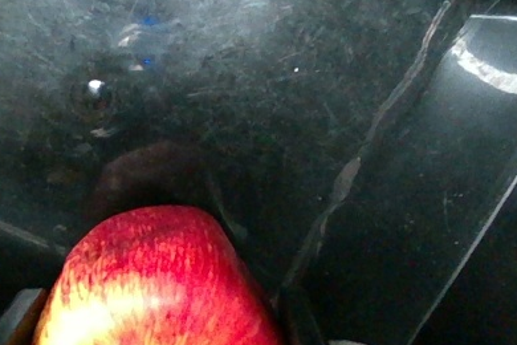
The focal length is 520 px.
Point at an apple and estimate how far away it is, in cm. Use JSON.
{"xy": [159, 320], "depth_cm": 12.8}
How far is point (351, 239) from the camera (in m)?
0.189
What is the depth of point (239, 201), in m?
0.183
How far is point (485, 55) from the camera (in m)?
0.175
